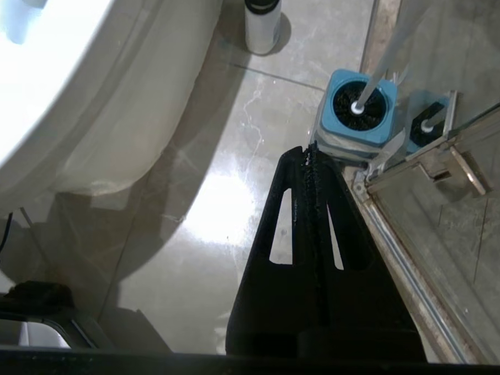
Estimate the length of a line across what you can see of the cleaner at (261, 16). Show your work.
Actual span ≈ 6.1 cm
Edge pixels: (245, 16), (280, 16)
Span in pixels = 280 - 245 = 35 px
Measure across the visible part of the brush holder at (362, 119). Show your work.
Actual span ≈ 10.9 cm
Edge pixels: (319, 107), (392, 128)
Span in pixels = √((392 - 319)² + (128 - 107)²) = 76 px
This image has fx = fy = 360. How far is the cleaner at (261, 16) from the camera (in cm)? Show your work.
Depth = focal length × actual span / span in pixels = 360 × 6.1 / 35 = 62.7 cm
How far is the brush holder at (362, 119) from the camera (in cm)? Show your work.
Depth = focal length × actual span / span in pixels = 360 × 10.9 / 76 = 51.6 cm
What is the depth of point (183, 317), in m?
0.605
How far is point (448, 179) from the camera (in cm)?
37.0
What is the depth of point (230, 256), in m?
0.631
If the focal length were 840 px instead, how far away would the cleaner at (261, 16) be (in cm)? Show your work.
Depth = focal length × actual span / span in pixels = 840 × 6.1 / 35 = 146.4 cm
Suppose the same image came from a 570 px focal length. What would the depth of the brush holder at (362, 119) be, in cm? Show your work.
Depth = focal length × actual span / span in pixels = 570 × 10.9 / 76 = 81.8 cm
